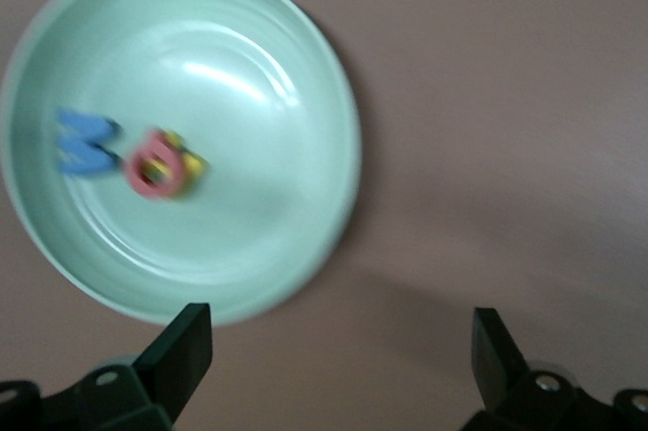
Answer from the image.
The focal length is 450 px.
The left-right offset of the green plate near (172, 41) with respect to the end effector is 0.10 metres to the left.
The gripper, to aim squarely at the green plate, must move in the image up.
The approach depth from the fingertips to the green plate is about 0.10 metres.
